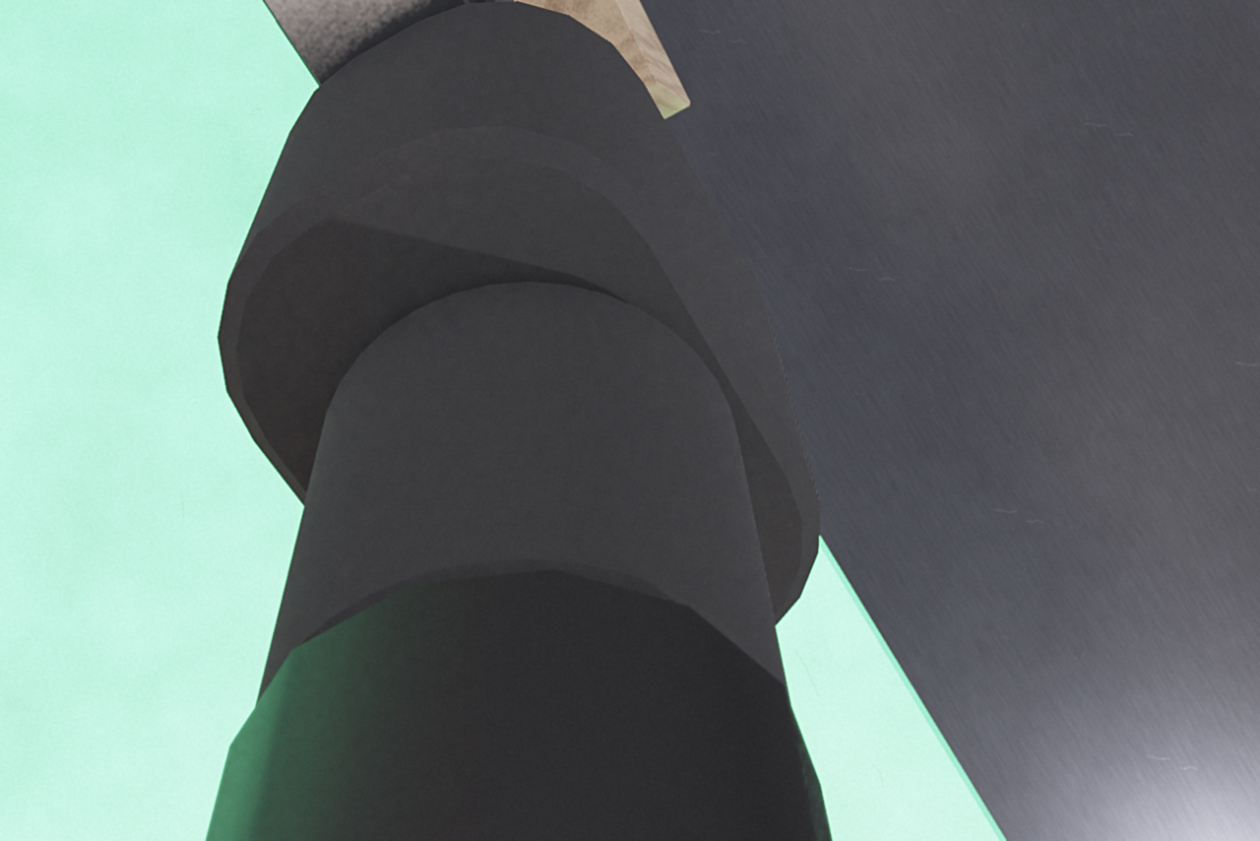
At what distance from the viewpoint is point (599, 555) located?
12.9 centimetres

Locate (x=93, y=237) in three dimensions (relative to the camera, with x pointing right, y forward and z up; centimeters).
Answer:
(-18.0, 55.9, 6.1)

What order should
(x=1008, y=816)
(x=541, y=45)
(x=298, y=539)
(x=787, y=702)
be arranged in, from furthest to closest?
1. (x=1008, y=816)
2. (x=541, y=45)
3. (x=298, y=539)
4. (x=787, y=702)

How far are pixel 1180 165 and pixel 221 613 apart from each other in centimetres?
107.6

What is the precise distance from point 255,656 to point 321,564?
1.404ft

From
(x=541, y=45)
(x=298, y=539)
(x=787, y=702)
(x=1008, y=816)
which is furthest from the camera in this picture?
(x=1008, y=816)

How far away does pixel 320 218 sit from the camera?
0.562 feet

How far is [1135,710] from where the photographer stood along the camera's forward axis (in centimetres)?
137.3

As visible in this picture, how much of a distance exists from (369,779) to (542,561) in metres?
0.026

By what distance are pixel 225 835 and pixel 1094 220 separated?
136.3 cm

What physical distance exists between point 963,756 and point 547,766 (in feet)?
4.337

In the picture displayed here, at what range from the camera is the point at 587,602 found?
12.2 centimetres

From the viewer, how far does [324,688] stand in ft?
0.391

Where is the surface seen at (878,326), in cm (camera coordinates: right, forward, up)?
(20.8, 139.4, 7.9)

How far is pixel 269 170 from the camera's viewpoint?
1.838 feet

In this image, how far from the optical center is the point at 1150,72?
1.406m

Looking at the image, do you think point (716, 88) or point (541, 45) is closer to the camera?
point (541, 45)

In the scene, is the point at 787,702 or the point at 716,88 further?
the point at 716,88

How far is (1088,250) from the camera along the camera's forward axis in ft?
4.583

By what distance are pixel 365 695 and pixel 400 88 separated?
0.093m

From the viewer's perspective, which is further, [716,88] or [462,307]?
[716,88]

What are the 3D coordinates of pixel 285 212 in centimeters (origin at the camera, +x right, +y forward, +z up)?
(-3.6, 17.3, 2.2)

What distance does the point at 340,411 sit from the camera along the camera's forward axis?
16.8 cm
